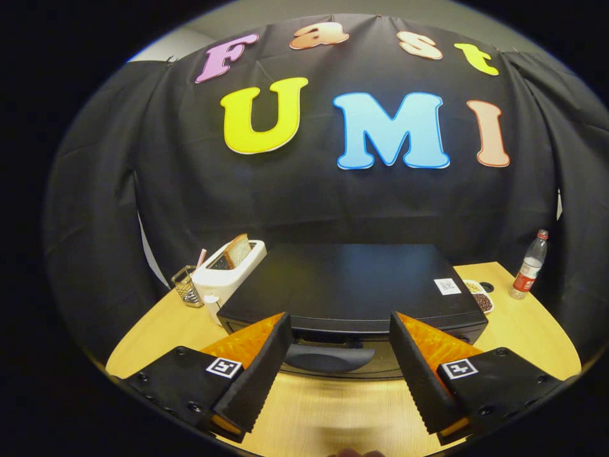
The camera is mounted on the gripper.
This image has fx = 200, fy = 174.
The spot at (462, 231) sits 55.0 cm from the camera.
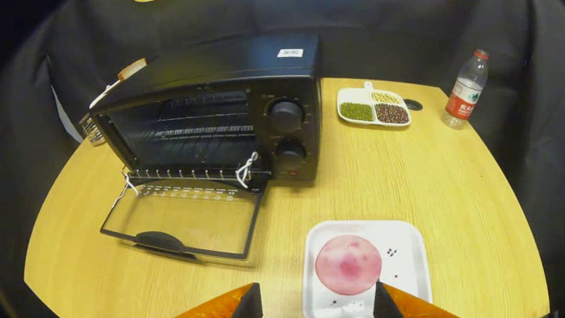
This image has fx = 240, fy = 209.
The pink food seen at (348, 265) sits 25.0 cm from the camera.
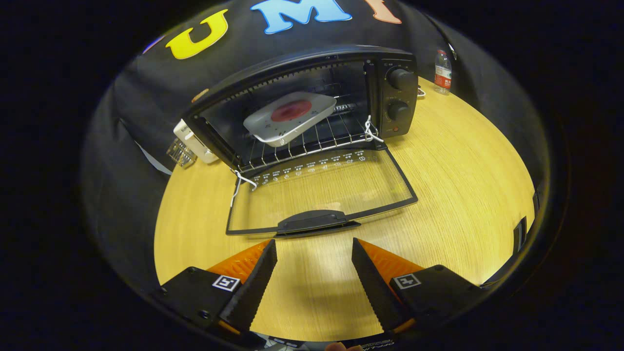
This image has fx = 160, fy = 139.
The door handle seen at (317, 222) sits 18.2 cm from the camera.
